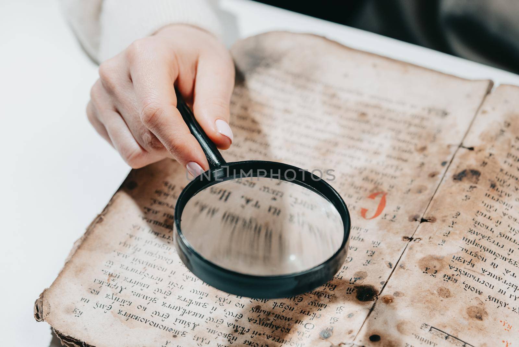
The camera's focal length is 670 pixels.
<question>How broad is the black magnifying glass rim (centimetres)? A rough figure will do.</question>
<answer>I'd put it at 9 cm.</answer>
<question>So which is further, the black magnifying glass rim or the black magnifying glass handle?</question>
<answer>The black magnifying glass handle is the more distant one.</answer>
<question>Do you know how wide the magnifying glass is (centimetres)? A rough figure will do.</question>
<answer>About 10 cm across.</answer>
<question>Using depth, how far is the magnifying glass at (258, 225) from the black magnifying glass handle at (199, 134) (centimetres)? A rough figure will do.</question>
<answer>I get 7 cm.</answer>
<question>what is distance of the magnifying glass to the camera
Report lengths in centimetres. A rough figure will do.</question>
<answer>39 cm.</answer>
